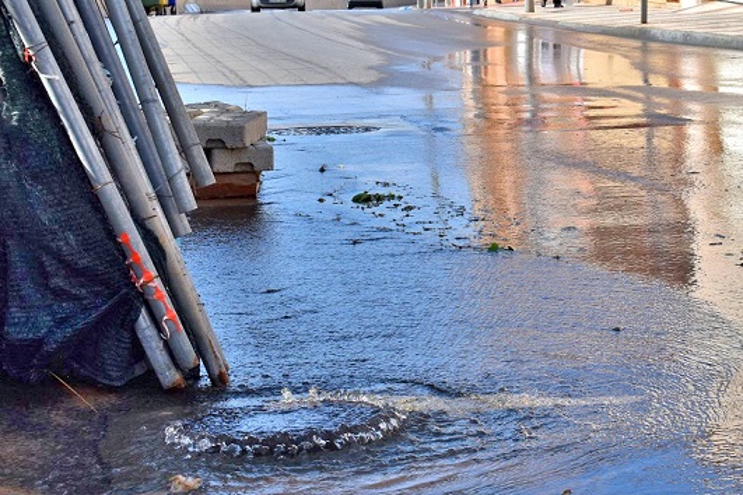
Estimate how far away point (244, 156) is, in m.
9.156
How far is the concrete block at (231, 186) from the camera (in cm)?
924.2
